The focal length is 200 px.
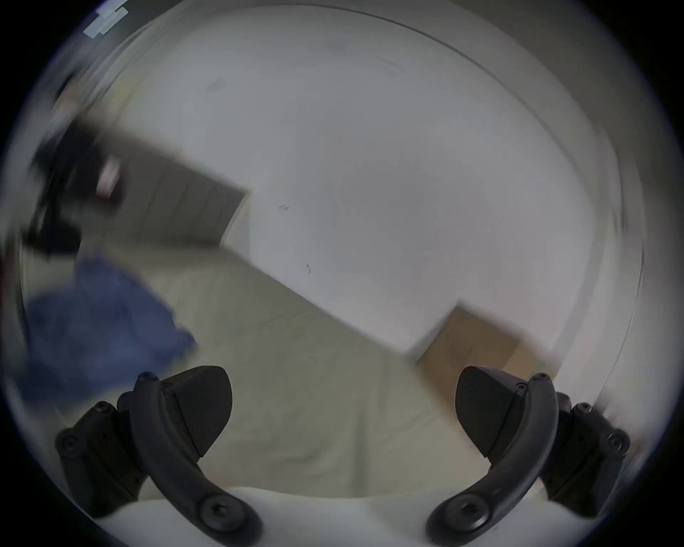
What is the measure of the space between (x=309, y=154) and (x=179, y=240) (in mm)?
886

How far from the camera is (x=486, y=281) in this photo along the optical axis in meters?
1.13

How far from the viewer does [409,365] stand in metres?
1.00

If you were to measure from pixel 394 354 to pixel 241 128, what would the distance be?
182.2 centimetres

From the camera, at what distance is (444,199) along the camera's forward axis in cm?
108.9

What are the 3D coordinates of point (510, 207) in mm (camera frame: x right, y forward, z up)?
(1188, 1054, 467)

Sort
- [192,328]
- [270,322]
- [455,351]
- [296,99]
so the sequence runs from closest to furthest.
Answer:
[192,328] < [270,322] < [455,351] < [296,99]

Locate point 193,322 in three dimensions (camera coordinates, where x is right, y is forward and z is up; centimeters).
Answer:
(-42.0, 46.2, -13.6)

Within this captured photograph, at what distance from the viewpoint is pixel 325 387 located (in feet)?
1.75

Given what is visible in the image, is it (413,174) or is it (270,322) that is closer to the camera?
(270,322)

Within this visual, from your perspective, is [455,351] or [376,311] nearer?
[455,351]

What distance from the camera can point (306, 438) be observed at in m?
0.33

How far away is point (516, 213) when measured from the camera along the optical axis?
105.5cm

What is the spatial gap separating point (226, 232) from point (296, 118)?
88.9cm

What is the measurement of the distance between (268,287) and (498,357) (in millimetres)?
1153

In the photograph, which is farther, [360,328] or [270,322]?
[360,328]

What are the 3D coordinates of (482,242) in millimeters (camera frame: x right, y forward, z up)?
(916, 1102, 203)

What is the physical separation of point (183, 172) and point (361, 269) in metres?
1.02

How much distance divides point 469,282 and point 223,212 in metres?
1.55

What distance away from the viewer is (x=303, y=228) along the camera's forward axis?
1.16 m

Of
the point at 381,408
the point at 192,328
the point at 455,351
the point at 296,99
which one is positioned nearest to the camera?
the point at 192,328

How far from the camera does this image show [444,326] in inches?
46.58

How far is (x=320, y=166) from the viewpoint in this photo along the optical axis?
111.1 centimetres
